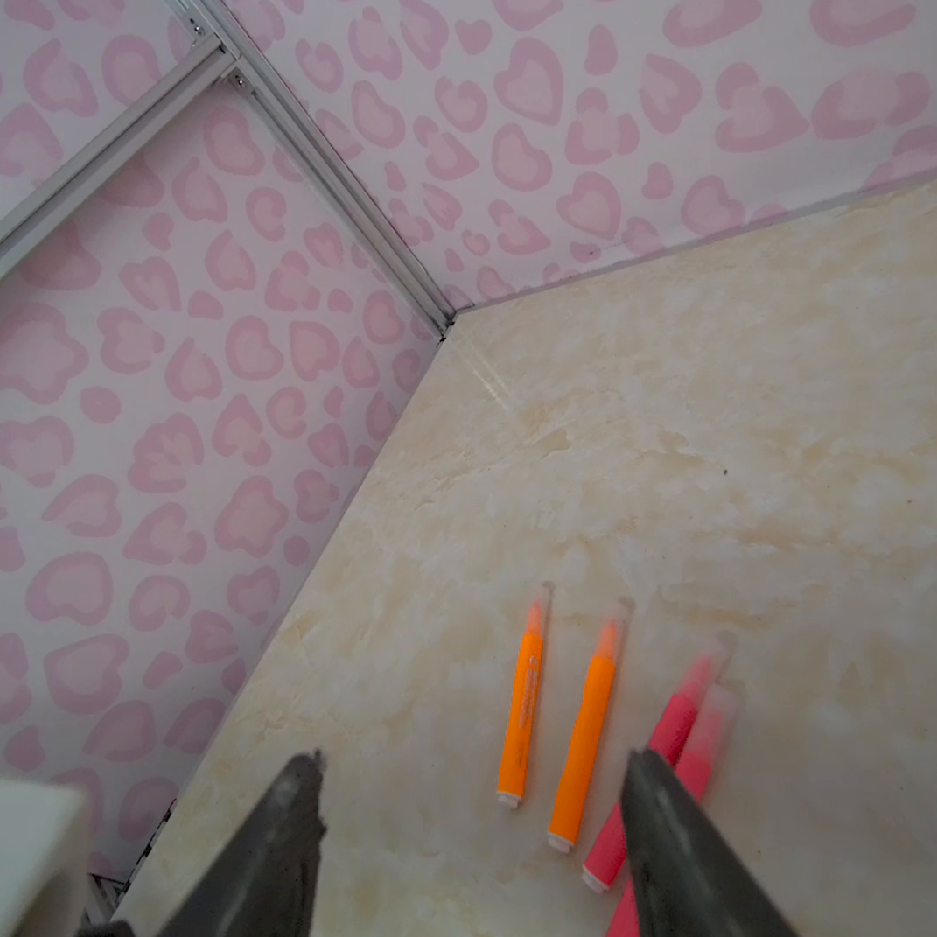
The orange pen located at 604,664: left or right of the hand? right
How far past the fingertips, in the pointing direction, is the orange pen located at 604,664? (in cm) 20.1
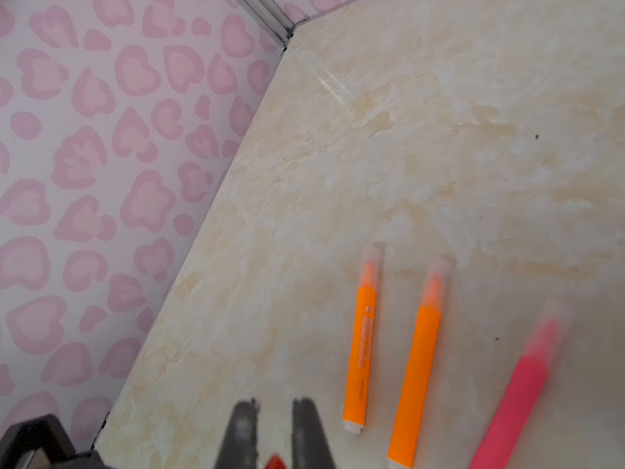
The orange pen located at 401,454: left or right of the hand? right
How far past the fingertips, in the pointing direction, is the orange pen located at 401,454? (in cm) 10.7
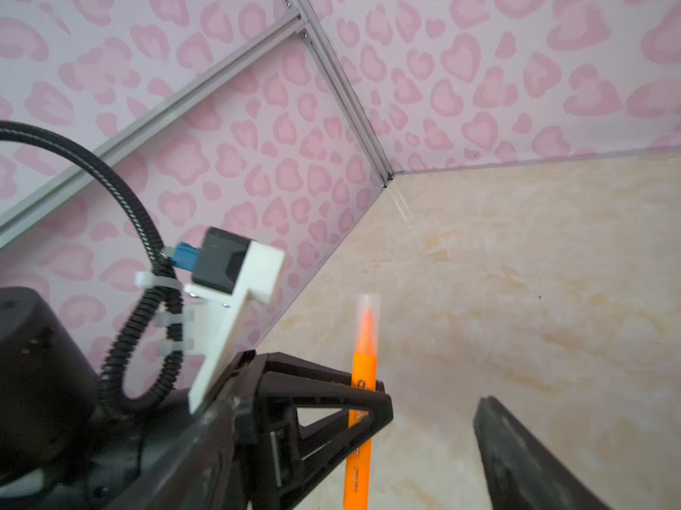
How far past the fingertips, in the pointing direction, is the orange pen? (in cm) 3.6
